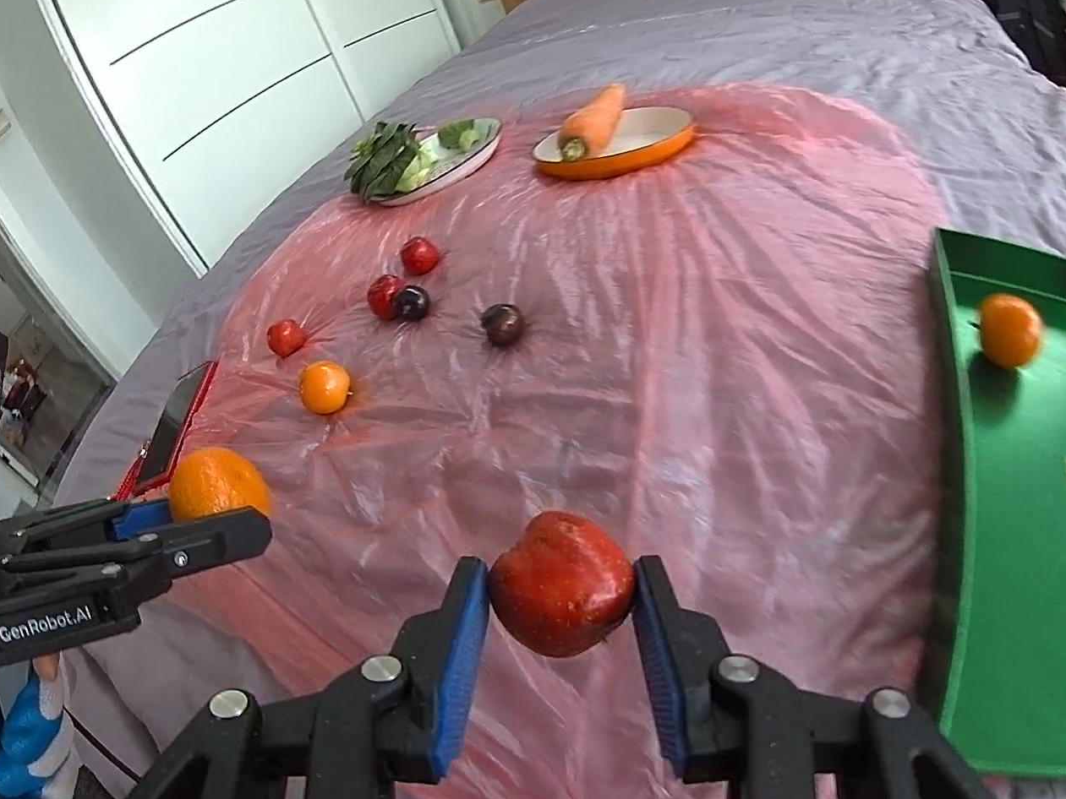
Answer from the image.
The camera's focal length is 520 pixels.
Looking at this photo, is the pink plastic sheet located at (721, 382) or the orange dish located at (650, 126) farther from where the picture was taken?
That's the orange dish.
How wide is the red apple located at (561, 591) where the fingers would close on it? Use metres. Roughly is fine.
Probably around 0.03 metres.
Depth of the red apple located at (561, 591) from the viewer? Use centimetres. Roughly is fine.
Around 10 centimetres.
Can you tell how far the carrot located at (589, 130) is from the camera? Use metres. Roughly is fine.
Somewhere near 0.44 metres.
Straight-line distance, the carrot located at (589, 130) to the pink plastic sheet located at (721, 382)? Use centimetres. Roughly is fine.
It's about 33 centimetres.
